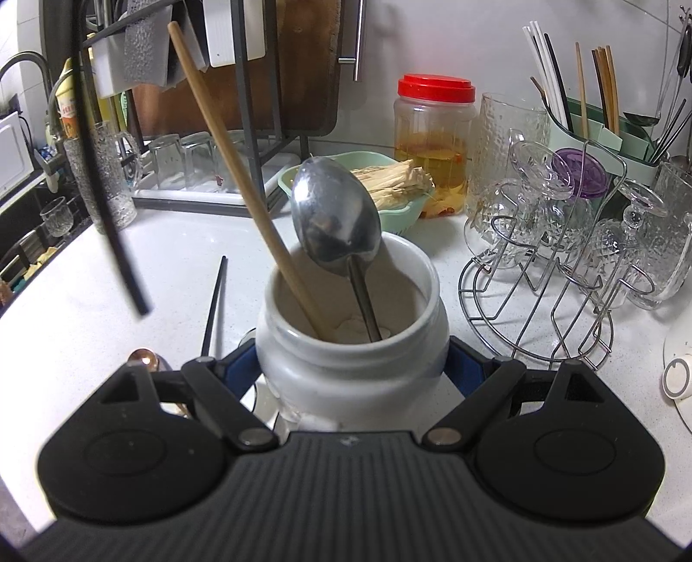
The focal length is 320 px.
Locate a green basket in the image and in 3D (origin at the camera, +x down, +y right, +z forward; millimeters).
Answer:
(389, 190), at (-66, 34, 270)

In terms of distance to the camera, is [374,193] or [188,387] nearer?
[188,387]

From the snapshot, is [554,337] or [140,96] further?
[140,96]

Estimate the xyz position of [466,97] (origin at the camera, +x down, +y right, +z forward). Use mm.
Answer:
(-187, 127, 300)

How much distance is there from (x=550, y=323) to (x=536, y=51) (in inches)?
10.77

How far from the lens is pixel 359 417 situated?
0.093m

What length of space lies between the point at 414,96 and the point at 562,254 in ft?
0.734

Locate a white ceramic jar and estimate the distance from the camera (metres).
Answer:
(350,372), 0.089 metres

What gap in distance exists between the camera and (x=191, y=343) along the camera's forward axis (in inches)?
9.54

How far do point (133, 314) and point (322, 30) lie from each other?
38.9cm

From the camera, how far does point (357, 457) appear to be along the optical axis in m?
0.050

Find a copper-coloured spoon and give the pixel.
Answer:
[145, 359]

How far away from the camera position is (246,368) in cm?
10.6

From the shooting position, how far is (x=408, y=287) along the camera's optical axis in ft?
0.422

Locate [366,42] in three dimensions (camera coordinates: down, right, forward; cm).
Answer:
(-30.4, 2.2, 35.5)

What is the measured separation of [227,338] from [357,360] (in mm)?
194

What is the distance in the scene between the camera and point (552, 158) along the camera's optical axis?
0.213 metres

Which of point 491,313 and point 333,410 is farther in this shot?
point 491,313

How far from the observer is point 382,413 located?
9.4 centimetres

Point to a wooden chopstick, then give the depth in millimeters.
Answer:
(237, 172), 97 millimeters

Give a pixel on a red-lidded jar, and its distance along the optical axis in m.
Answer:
(433, 143), 0.331 m

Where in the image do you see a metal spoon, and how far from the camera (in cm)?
(335, 216), 11.5 cm

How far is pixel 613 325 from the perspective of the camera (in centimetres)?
24.1
